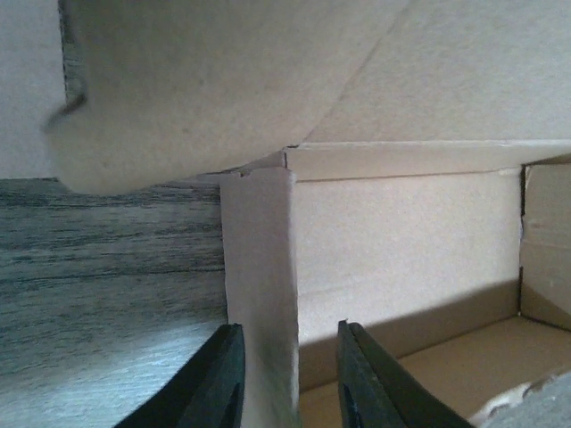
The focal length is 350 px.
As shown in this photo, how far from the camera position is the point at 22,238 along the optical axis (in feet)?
0.332

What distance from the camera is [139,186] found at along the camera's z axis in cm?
10.9

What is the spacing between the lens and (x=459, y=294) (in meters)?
0.184

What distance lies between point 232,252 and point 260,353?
0.034m

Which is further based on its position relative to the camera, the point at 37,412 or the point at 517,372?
the point at 517,372

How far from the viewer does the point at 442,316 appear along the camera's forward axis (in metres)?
0.180

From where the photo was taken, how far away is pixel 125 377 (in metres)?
0.116

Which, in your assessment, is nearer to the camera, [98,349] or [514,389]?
[98,349]

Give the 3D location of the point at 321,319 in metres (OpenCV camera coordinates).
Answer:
(0.014, 0.043, 0.148)

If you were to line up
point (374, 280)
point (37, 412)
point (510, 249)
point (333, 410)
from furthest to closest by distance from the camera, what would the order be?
point (510, 249), point (374, 280), point (333, 410), point (37, 412)

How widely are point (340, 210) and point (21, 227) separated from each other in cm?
11.1

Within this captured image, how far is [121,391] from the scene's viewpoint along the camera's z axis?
116 mm

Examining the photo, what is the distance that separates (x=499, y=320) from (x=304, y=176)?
157 mm

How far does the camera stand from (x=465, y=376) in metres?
0.152

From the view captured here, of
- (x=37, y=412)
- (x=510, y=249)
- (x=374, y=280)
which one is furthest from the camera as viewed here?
(x=510, y=249)

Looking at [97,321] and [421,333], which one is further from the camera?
[421,333]

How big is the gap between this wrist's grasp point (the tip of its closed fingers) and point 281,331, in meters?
0.006

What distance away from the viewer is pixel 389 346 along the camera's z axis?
0.166 metres

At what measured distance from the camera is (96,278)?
0.110 metres

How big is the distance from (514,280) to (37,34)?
239 millimetres

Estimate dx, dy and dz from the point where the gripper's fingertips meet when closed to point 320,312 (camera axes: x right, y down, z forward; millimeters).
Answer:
(13, 6, 52)

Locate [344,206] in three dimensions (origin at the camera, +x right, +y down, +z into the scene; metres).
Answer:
(0.024, -0.005, 0.150)

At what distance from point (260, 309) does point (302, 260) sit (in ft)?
0.140

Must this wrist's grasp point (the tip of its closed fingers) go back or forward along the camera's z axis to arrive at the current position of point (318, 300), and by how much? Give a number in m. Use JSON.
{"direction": "forward", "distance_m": 0.051}

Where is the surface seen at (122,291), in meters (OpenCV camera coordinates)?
(-0.055, 0.024, 0.114)

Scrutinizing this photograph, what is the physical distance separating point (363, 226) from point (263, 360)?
2.98 inches

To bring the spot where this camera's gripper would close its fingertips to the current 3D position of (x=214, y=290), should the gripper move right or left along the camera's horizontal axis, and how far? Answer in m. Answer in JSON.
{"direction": "left", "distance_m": 0.028}
